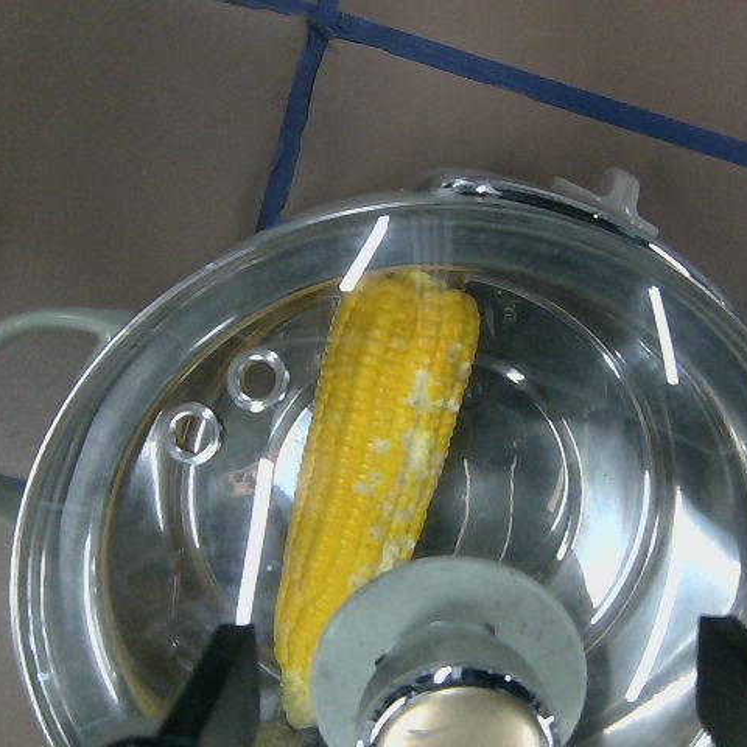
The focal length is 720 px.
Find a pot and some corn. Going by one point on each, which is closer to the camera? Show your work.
Pot: pixel (638, 466), depth ~ 28.7 cm
Corn: pixel (403, 338), depth ~ 23.3 cm
Compare the depths: 23.3 < 28.7
Closer to the camera: corn
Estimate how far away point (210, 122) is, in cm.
30.4
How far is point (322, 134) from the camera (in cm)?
30.7
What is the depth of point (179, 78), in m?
0.299
